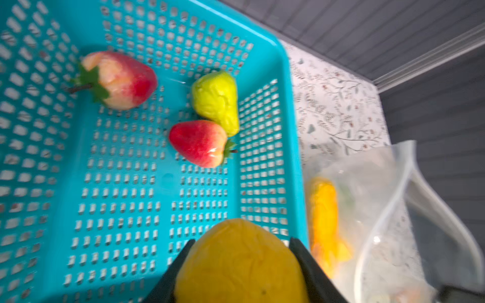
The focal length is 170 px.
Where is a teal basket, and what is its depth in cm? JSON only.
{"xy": [106, 202], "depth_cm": 18.9}
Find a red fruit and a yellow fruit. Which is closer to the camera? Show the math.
Red fruit: at (197, 138), depth ~ 20.7 cm
Yellow fruit: at (240, 265), depth ~ 6.2 cm
Depths: 6.2 < 20.7
Closer to the camera: yellow fruit
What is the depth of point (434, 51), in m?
0.522
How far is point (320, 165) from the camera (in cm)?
37.7
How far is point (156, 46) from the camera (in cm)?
21.1
